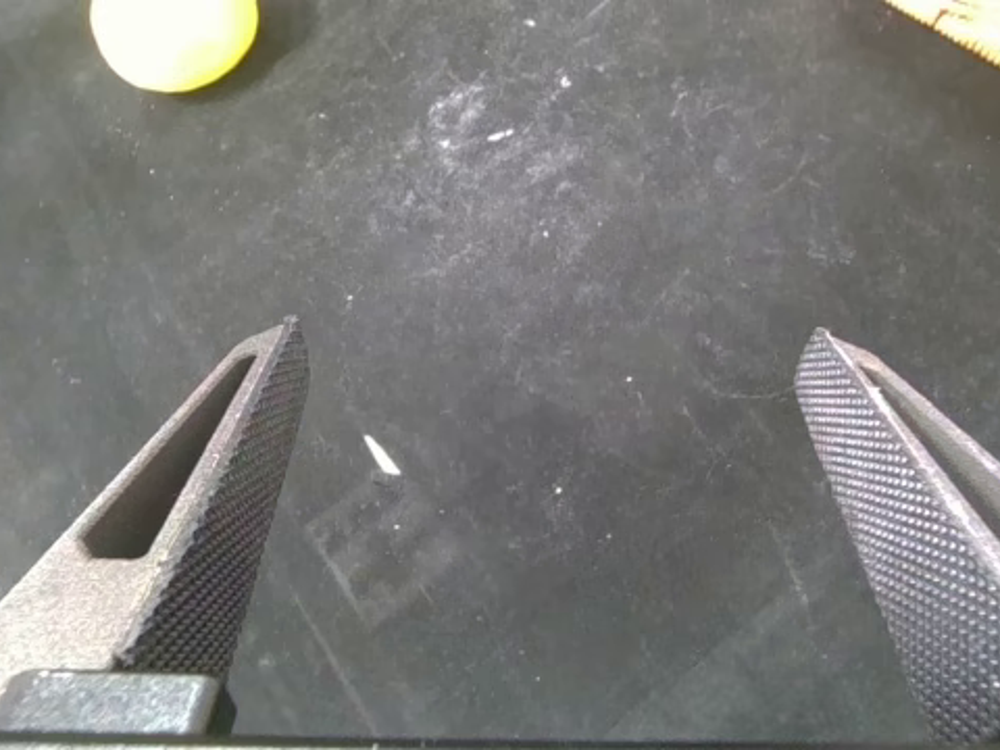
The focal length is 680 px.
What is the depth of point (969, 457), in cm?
8.7
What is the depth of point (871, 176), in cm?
25.0
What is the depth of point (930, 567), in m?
0.084
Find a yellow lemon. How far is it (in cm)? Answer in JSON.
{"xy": [176, 42], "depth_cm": 32.8}
